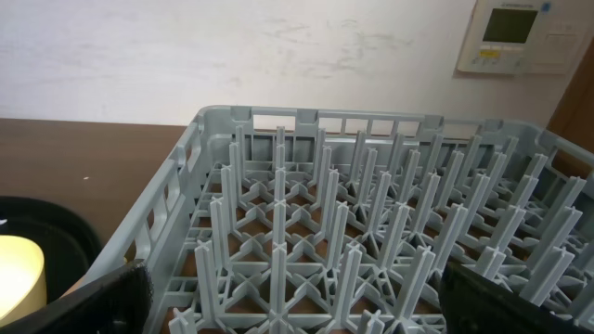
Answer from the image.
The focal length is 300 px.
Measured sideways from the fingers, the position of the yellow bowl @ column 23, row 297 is 191 mm left.
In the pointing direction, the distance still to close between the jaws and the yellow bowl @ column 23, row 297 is 80 mm.
